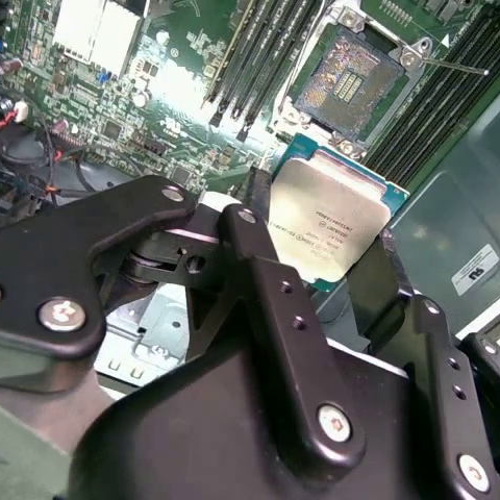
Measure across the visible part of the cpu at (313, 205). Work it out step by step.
Real size ~ 4.3 cm
Opposite edges: (275, 176), (369, 246)
Apparent size = sqrt((369 - 275)**2 + (246 - 176)**2) = 117 px
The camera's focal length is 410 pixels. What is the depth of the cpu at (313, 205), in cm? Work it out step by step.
Distance = focal length * real size / apparent size = 410 * 4.3 / 117 = 15.1 cm
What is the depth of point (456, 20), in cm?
25.5
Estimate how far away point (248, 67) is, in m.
0.273
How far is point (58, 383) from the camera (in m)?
0.059
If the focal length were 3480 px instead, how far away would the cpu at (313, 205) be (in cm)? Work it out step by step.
Distance = focal length * real size / apparent size = 3480 * 4.3 / 117 = 127.9 cm
